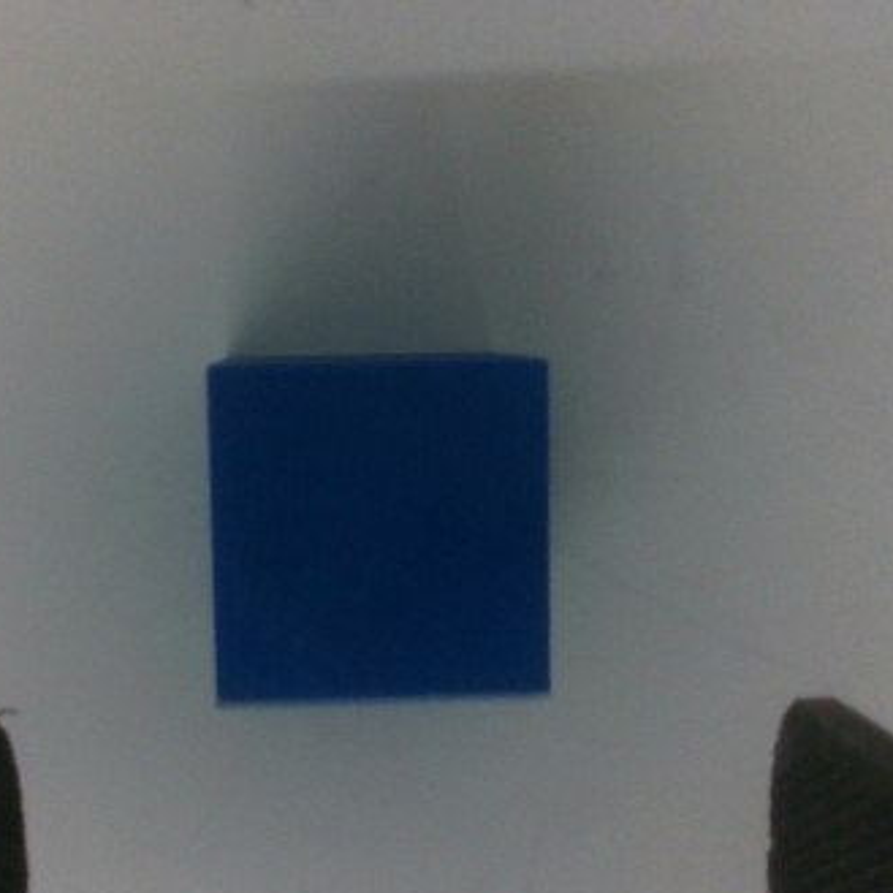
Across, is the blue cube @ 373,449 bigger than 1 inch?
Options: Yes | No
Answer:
Yes
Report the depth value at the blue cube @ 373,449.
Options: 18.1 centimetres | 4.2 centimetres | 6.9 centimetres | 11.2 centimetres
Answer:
18.1 centimetres
